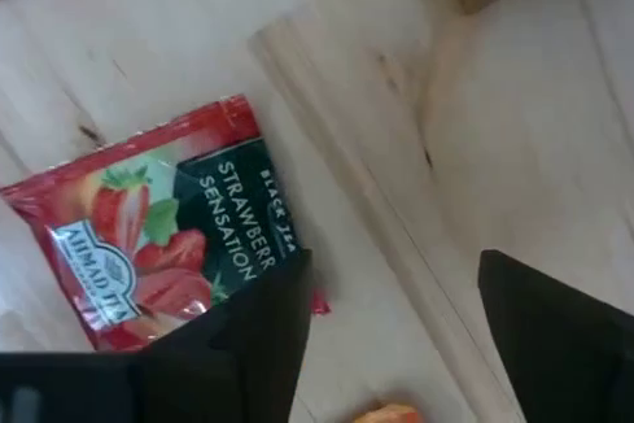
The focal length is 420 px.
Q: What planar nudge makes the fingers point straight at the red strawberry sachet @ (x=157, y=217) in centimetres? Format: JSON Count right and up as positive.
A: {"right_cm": -6.5, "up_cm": 0.9}
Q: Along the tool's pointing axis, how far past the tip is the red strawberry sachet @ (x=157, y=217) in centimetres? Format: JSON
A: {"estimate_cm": 0.8}
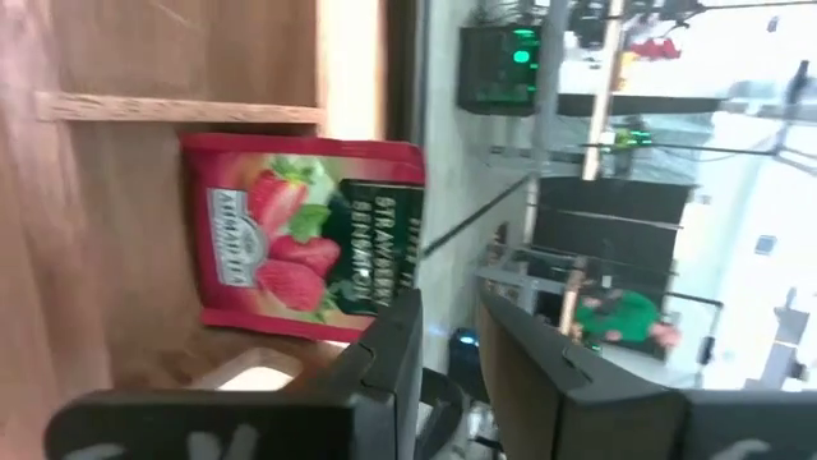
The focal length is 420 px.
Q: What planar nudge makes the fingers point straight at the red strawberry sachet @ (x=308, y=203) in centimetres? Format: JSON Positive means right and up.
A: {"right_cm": -4.0, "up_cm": 2.1}
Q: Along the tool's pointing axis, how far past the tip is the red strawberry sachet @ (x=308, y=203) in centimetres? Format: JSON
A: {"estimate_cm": 2.1}
